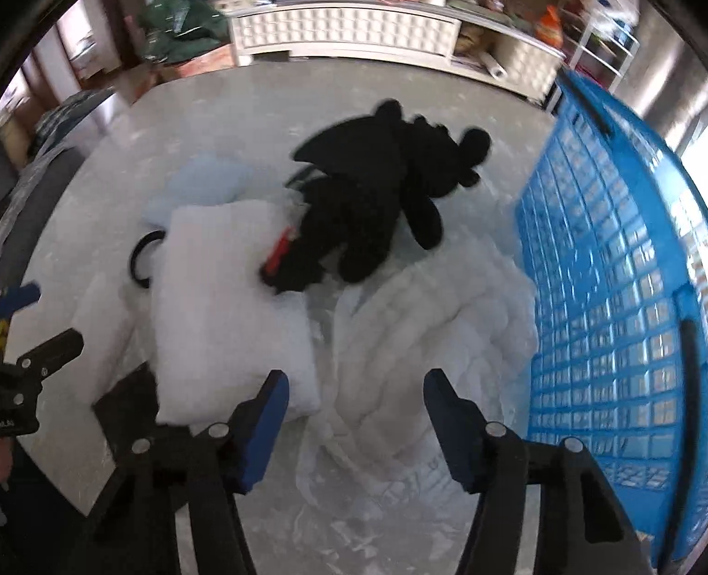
(1) What distance separates the spot at pixel [461, 159] from the camera?
(A) 35.0 cm
(B) 7.3 cm
(C) 16.0 cm
(D) 76.9 cm
Solution: C
(2) What's the camera depth reading for the crumpled cloth located at [428, 320]?
(A) 14.4 cm
(B) 9.5 cm
(C) 6.2 cm
(D) 22.0 cm
Solution: A
(3) Farther one, the spot at pixel [464, 521] or the spot at pixel [511, 447]?
(A) the spot at pixel [511, 447]
(B) the spot at pixel [464, 521]
Solution: B
